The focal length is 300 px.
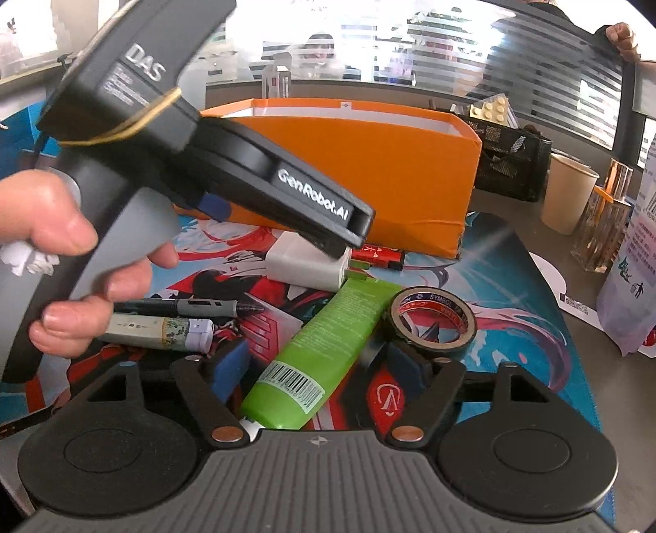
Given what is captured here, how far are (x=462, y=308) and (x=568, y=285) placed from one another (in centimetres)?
15.3

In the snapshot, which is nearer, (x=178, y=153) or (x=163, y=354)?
(x=178, y=153)

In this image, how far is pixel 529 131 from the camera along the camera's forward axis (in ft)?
1.252

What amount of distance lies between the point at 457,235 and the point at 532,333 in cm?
9.9

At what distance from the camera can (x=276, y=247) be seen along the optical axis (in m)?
0.214

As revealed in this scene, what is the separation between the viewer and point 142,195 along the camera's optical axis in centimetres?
10.8

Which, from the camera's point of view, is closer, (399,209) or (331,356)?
(331,356)

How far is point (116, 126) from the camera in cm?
7.4

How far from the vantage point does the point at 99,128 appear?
74 millimetres

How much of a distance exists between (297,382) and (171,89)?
12.8cm

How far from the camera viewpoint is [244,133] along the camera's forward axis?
0.097 metres

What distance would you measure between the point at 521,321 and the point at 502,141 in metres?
0.319

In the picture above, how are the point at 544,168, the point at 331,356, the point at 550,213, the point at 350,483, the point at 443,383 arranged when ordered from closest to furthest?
1. the point at 350,483
2. the point at 443,383
3. the point at 331,356
4. the point at 550,213
5. the point at 544,168

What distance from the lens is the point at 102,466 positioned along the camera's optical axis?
3.8 centimetres

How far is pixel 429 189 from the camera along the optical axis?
21.5 centimetres

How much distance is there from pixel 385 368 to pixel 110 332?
166mm

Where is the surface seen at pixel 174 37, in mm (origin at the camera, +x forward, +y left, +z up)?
(71, 47, 78)

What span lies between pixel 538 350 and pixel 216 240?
273mm

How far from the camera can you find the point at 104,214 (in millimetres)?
97

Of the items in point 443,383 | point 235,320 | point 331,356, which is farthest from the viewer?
point 235,320

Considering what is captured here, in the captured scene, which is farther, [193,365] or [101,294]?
[101,294]

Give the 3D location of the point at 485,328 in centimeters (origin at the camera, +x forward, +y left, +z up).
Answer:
(18.1, -11.3, -3.7)

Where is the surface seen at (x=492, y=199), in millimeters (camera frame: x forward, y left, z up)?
(379, -253, 104)
